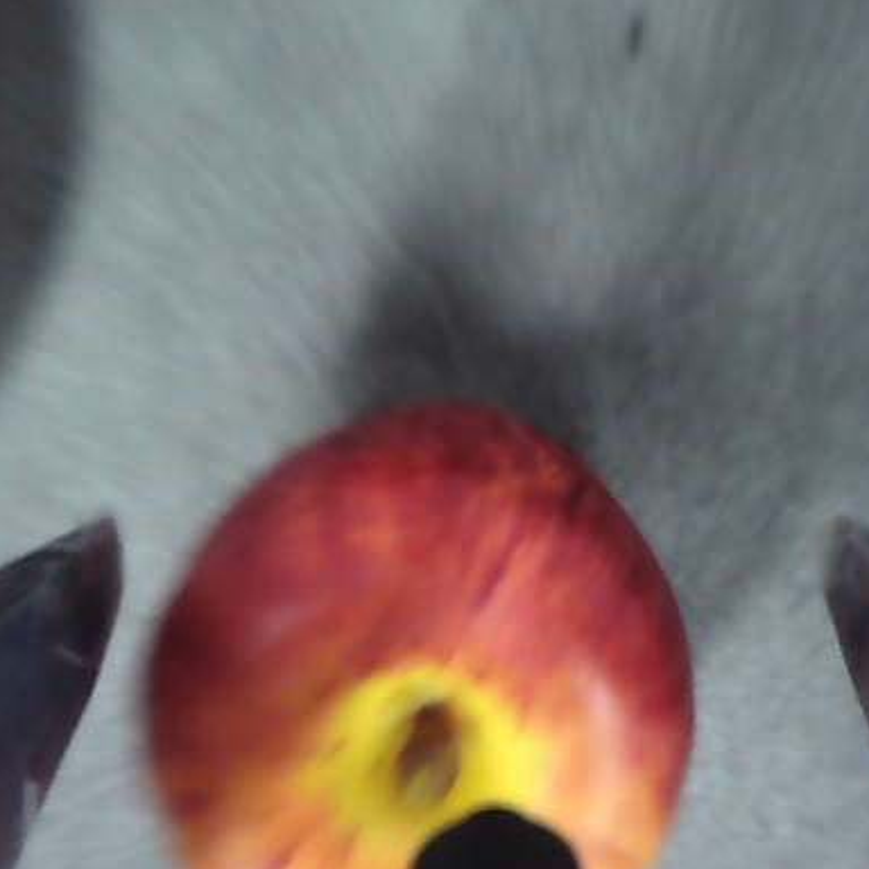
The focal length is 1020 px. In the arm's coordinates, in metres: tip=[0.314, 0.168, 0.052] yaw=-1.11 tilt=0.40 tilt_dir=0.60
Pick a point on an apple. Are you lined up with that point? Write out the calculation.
Apple: pixel (424, 634)
Going straight down, the gripper lands at: (478, 547)
Gap right in the image ≈ -0.004 m
Gap up in the image ≈ -0.006 m
Image right, in the arm's axes = (cos(yaw), sin(yaw)) = (cos(-1.11), sin(-1.11)) = (0.445, -0.896)
Image up, in the arm's axes = (-sin(yaw), cos(yaw)) = (0.896, 0.445)
Move = gap right × image right + gap up × image up = -0.004 × (0.445, -0.896) + (-0.006) × (0.896, 0.445) = (-0.007, 0.001) m
Goal = tip + move = (0.314, 0.168) + (-0.007, 0.001) = (0.307, 0.169) m
Distance to move = √((-0.007)² + 0.001²) = 0.007 m
Lined up (within 0.02 m)? 0.007 < 0.02, so yes
